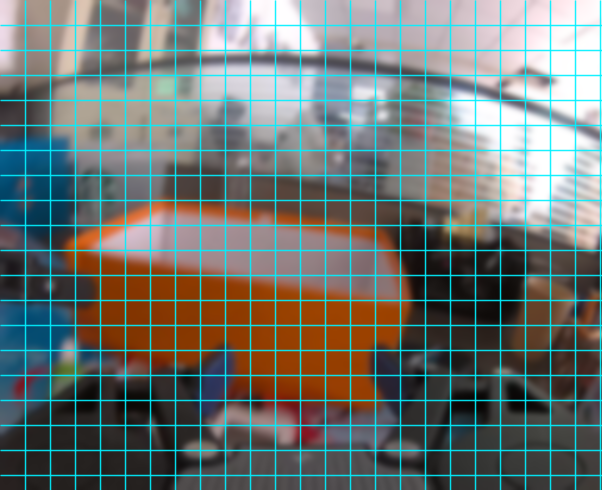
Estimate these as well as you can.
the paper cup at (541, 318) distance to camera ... 32.9 cm
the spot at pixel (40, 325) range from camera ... 28.5 cm
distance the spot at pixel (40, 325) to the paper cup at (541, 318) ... 57.5 cm
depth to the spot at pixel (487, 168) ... 49.3 cm
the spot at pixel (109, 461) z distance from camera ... 4.4 cm
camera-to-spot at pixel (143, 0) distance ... 91.3 cm
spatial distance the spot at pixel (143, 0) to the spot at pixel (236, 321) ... 128.6 cm
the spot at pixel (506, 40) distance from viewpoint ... 285.9 cm
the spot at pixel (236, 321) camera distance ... 24.1 cm
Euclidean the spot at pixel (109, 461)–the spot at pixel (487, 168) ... 58.7 cm
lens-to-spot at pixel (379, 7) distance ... 305.5 cm
